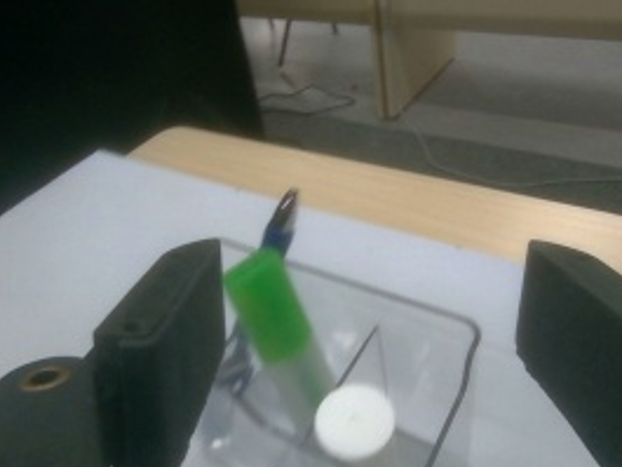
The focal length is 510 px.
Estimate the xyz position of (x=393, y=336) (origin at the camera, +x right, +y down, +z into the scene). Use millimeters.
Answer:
(33, 41, 203)

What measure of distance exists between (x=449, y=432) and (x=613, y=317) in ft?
0.352

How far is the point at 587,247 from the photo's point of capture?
13.97 inches

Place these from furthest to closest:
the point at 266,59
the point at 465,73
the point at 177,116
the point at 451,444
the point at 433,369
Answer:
1. the point at 266,59
2. the point at 465,73
3. the point at 177,116
4. the point at 433,369
5. the point at 451,444

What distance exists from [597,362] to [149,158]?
539 mm

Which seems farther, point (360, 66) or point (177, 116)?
point (360, 66)

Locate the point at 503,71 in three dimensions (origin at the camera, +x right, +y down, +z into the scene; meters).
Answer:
(0.762, -0.639, 1.994)

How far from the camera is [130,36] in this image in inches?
46.48

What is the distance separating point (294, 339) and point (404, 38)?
1.742 m

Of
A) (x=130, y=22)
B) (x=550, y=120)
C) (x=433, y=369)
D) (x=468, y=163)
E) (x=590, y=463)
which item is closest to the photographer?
(x=433, y=369)

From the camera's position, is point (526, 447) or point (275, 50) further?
point (275, 50)

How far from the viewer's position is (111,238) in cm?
42.3

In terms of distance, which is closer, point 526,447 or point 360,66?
point 526,447

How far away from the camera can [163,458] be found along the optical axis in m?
0.071

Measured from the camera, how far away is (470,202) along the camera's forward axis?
414 mm

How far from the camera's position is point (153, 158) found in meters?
0.556

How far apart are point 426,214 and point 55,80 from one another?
0.944 metres

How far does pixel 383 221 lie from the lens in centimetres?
41.4

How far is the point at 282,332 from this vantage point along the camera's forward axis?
0.194 m

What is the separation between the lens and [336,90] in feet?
6.883

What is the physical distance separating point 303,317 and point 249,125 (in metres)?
1.438

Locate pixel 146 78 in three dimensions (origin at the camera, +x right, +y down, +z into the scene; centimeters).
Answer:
(-39.5, -37.4, 124.3)

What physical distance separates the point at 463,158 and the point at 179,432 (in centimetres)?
162.6
